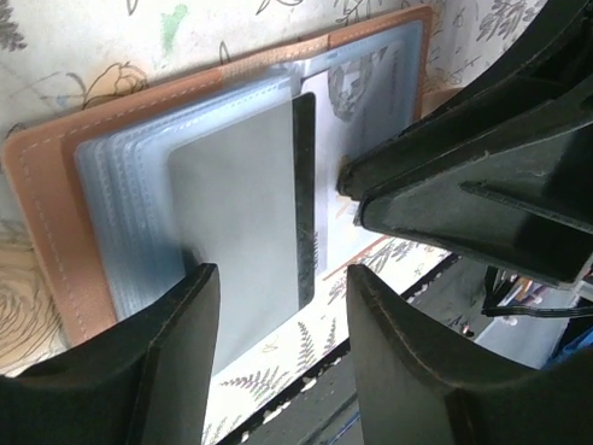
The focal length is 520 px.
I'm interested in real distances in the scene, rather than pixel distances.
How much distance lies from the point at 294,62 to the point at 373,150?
2.03 inches

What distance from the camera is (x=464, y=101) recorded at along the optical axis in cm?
18.6

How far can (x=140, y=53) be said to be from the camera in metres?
0.123

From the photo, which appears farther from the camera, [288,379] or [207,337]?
[288,379]

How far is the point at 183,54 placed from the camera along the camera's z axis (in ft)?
0.433

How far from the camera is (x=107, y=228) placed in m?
0.129

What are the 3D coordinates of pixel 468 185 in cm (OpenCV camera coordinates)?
(5.6, -1.2, 17.1)

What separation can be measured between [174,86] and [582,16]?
14.5 cm

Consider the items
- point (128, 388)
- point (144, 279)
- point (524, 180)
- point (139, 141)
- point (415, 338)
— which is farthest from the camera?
point (524, 180)

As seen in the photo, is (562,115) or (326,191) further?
(326,191)

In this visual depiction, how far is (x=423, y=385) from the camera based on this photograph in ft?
0.213

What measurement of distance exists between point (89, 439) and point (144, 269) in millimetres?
91

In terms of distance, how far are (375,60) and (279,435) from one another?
0.183m

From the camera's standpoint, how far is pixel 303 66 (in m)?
0.155

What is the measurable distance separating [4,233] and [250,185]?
0.219 ft

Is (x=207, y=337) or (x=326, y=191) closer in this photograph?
(x=207, y=337)

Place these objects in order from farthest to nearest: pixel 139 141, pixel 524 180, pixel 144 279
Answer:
pixel 524 180 > pixel 144 279 > pixel 139 141

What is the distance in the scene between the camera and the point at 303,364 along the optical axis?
248mm

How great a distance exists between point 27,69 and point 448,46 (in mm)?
179

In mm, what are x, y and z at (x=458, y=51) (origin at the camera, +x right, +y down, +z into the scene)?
(74, -78, 234)

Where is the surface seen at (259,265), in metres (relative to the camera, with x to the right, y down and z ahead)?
(-0.012, 0.014, 0.175)

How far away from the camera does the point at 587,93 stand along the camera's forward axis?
15.6 cm

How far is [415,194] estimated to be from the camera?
170 mm
